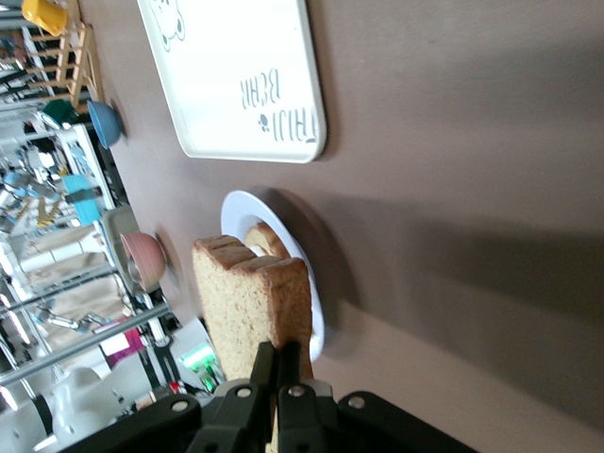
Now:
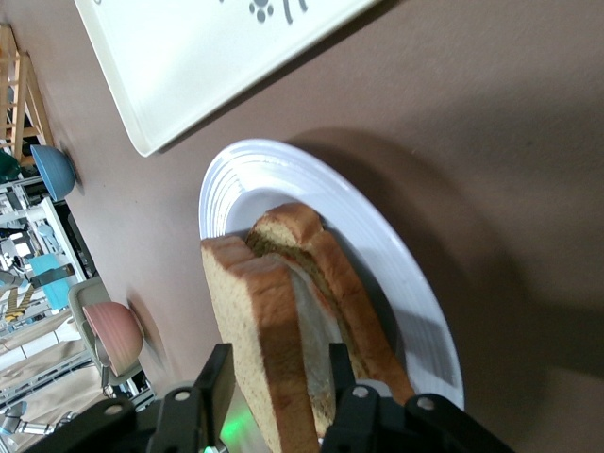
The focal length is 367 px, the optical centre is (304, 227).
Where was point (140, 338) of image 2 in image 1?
[163, 264]
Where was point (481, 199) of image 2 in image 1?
[341, 247]
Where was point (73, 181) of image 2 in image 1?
[119, 133]
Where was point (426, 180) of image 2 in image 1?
[325, 232]
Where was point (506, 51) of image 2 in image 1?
[347, 199]
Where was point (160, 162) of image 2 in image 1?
[198, 159]
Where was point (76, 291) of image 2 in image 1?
[109, 216]
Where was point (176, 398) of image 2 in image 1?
on the gripper
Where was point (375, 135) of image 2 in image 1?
[308, 205]
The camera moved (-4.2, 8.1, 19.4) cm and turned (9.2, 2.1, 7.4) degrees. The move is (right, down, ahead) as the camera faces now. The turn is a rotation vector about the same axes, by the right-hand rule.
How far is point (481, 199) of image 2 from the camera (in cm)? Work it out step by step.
In image 1: (341, 247)
Lens distortion: small
Without the rotation = (341, 247) rotated by (-9.2, -2.1, -7.4) degrees = (334, 303)
Parallax in x = 334 - 481 = -147 px
Pixels from centre = 334 - 304 = 30 px
Depth = (focal length × move right - pixels from centre × move ahead) / parallax = (367 × (-4.2) - 30 × 19.4) / (-147) = (-1541.4 - 582) / (-147) = -2123.4 / (-147) = 14.4 cm
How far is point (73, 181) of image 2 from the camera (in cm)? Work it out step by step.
In image 1: (119, 133)
Lens distortion: small
Without the rotation = (119, 133) rotated by (-9.2, -2.1, -7.4) degrees = (99, 218)
Parallax in y = 218 - 181 = 37 px
Pixels from centre = 218 - 227 = -9 px
Depth = (focal length × move down - pixels from centre × move ahead) / parallax = (367 × 8.1 - (-9) × 19.4) / 37 = (2972.7 - (-174.6)) / 37 = 3147.3 / 37 = 85.1 cm
